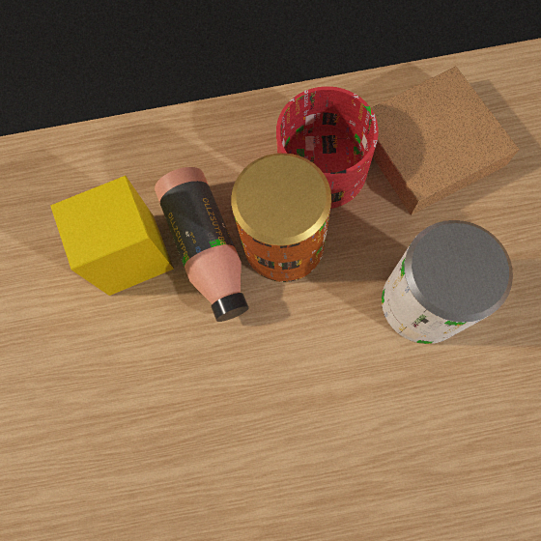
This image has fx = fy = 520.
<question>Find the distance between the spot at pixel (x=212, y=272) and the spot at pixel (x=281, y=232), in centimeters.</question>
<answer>9</answer>
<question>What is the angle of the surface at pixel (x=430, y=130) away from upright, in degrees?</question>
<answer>90</answer>
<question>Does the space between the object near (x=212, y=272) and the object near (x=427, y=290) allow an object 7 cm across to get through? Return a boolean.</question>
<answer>true</answer>
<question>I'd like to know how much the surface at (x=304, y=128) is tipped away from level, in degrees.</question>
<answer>89</answer>
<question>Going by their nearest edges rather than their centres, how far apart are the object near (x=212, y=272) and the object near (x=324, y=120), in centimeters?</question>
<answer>7</answer>
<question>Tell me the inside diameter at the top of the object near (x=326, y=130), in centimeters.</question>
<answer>8</answer>
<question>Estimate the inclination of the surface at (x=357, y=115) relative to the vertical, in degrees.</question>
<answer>0</answer>
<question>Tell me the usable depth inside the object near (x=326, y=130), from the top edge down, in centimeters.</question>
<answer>7</answer>
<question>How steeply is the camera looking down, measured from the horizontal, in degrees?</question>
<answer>73</answer>
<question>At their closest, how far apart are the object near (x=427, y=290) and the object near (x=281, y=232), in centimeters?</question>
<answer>6</answer>
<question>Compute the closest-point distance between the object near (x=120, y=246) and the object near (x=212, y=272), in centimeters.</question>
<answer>1</answer>
